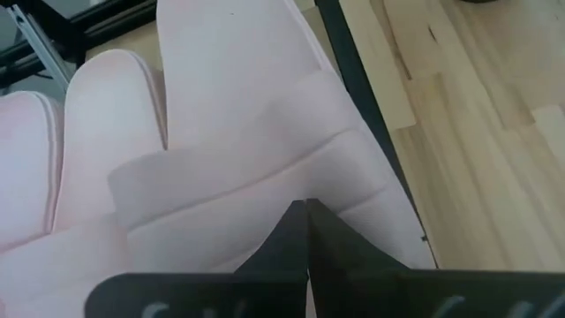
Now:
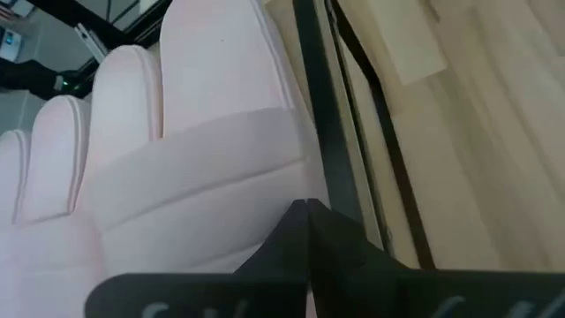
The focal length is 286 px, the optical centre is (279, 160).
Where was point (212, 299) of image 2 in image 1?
on the gripper
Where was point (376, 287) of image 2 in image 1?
on the gripper
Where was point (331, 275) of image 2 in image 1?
on the gripper
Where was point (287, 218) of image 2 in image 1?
on the gripper
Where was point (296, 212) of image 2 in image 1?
on the gripper
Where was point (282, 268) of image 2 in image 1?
on the gripper
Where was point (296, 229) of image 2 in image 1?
on the gripper
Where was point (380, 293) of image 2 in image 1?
on the gripper
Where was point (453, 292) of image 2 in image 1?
on the gripper
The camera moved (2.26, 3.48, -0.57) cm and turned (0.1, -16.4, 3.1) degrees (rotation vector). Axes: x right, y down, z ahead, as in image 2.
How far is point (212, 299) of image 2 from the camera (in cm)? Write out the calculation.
Match in image 1: it moves with the camera, so can't triangulate
Depth by eye: about 3.5 cm
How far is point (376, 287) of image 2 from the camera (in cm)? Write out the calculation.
Match in image 1: it moves with the camera, so can't triangulate
Depth by eye: about 4.6 cm
